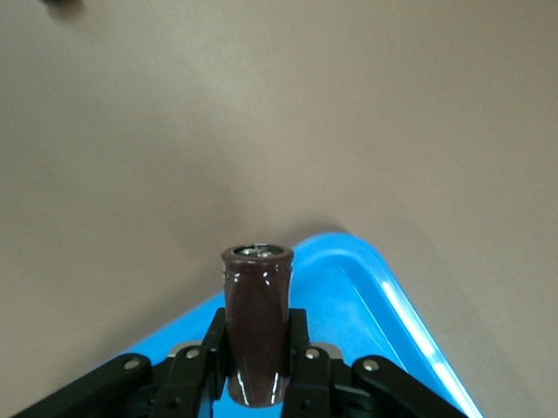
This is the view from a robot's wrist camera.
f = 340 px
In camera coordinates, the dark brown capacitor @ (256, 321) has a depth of 13cm.
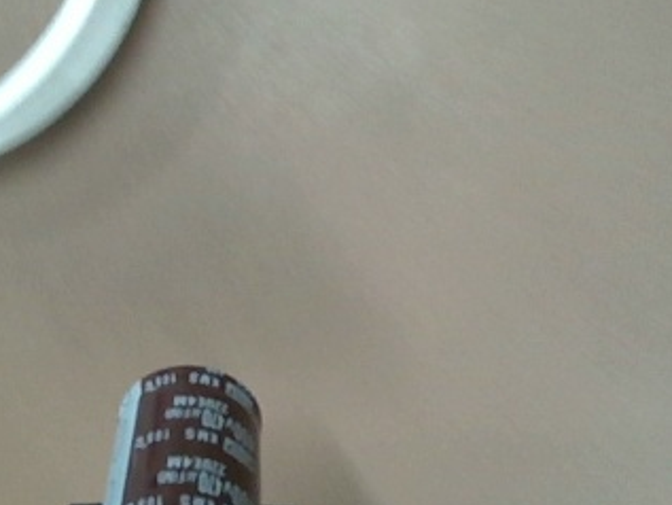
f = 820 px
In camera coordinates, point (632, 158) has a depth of 22cm.
